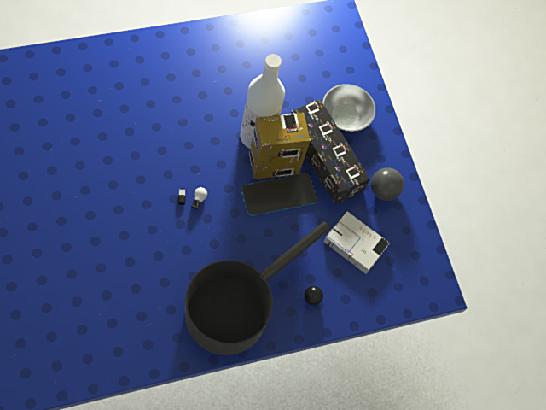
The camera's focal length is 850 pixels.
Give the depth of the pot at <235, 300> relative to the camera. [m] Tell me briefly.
1.74m from the camera.
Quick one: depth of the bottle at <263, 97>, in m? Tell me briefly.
Maybe 1.70m.
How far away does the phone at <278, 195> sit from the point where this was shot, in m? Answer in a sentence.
The phone at <278, 195> sits about 1.84m away.
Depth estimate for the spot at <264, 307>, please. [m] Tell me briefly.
Roughly 1.73m.
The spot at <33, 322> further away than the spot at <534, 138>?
No.
